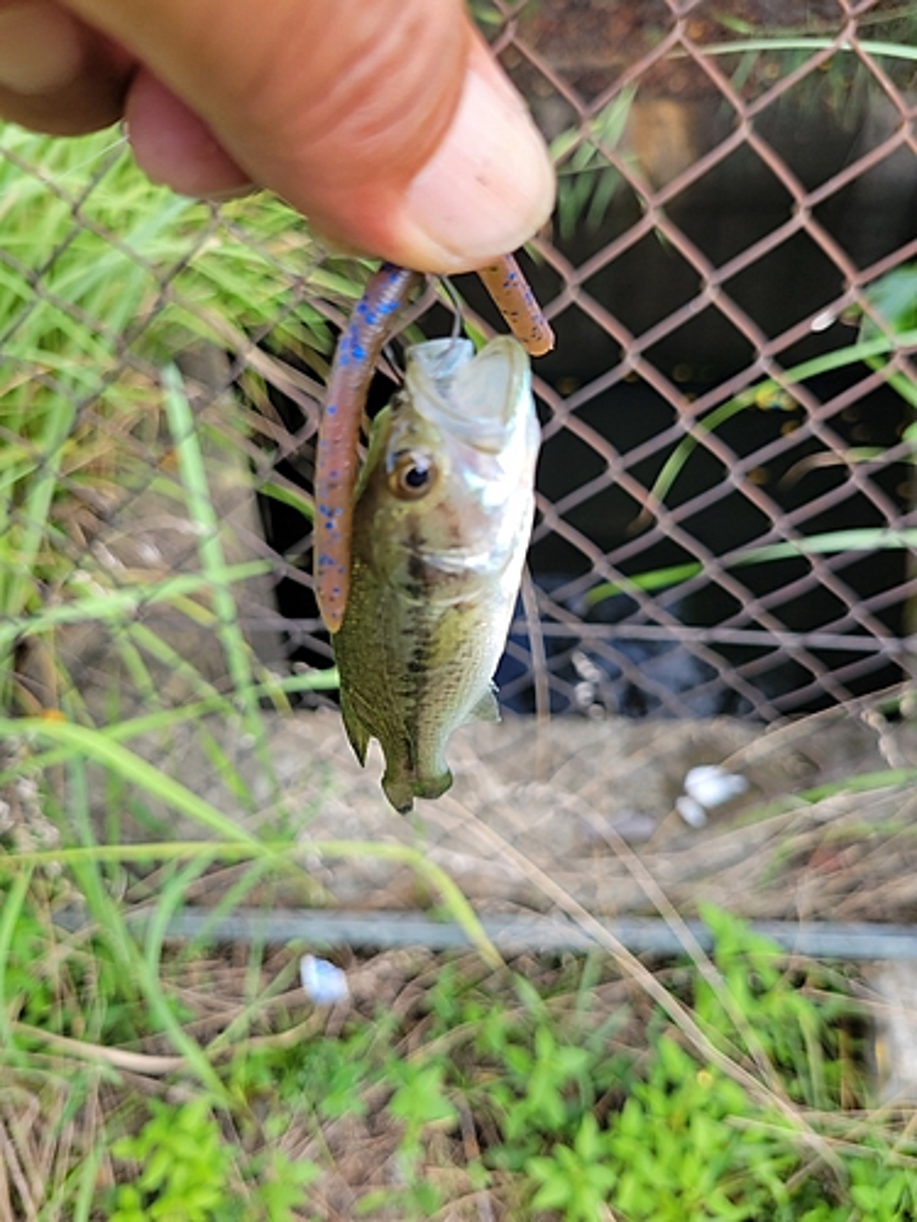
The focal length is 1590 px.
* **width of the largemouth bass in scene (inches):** 0.9
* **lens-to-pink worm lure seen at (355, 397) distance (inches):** 6.9
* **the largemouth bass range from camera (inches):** 8.1
